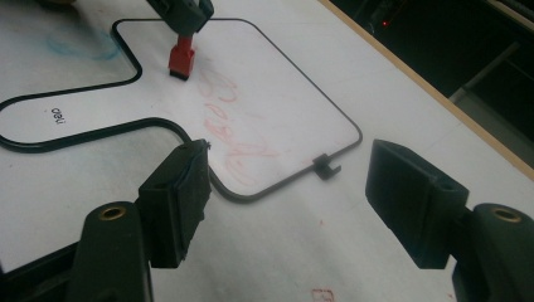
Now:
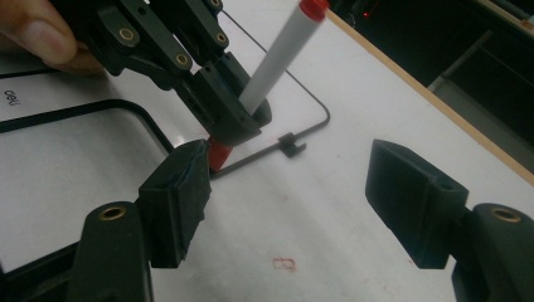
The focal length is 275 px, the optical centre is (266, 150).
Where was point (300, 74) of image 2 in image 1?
[330, 91]
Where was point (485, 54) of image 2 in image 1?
[510, 67]
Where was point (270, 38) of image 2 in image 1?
[299, 52]
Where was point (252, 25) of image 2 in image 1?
[281, 40]
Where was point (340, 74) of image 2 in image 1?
[369, 91]
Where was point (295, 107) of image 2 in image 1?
[327, 126]
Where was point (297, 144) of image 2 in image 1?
[332, 166]
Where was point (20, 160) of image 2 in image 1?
[66, 180]
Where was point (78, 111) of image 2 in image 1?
[119, 129]
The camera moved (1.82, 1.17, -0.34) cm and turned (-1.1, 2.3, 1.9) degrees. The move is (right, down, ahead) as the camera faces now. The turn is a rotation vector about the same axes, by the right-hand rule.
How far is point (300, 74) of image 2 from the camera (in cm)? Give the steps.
Same point in image 1: (330, 91)
Lens distortion: small
Without the rotation = (330, 91) rotated by (1.1, -2.3, -1.9) degrees = (317, 84)
Disparity in x = 317 - 300 = 17 px
Pixels from centre = 317 - 266 = 51 px
Depth = (focal length · move right - pixels from centre · move ahead) / disparity = (275 · 1.82 - 51 · (-0.34)) / 17 = (500.5 - (-17.34)) / 17 = 517.84 / 17 = 30.5 cm
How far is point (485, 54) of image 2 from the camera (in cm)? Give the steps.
Same point in image 1: (510, 67)
Lens distortion: small
Without the rotation = (510, 67) rotated by (1.1, -2.3, -1.9) degrees = (489, 56)
Disparity in x = 489 - 485 = 4 px, too small to triangulate
Depth ≈ 130.7 cm
